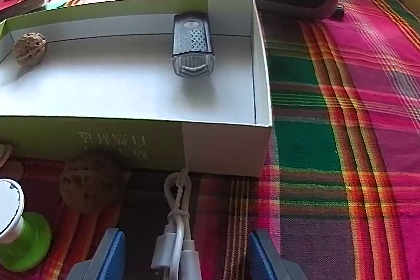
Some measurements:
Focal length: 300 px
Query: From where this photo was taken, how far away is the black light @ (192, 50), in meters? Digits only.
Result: 0.18
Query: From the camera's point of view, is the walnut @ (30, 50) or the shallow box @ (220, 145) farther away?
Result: walnut
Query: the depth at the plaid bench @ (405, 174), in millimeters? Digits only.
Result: 140
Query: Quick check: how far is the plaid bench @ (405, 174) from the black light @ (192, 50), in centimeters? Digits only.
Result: 15
